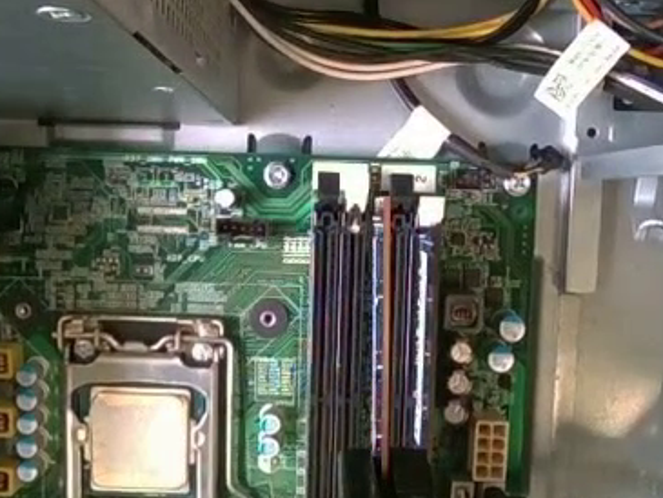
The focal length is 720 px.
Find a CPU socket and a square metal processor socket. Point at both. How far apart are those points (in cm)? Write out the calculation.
CPU socket: at (149, 378), depth ≈ 21.7 cm
Square metal processor socket: at (137, 424), depth ≈ 21.8 cm
Gap in the image plane ≈ 1.5 cm
Depth gap = 21.8 - 21.7 = 0.1 cm
Distance = √(gap in the image plane² + depth gap²) = √(1.5² + 0.1²) = 1.5 cm
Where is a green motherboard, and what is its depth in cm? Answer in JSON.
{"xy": [40, 355], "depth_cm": 21.9}
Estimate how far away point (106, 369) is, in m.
0.22
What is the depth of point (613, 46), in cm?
18.5
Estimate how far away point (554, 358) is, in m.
0.23
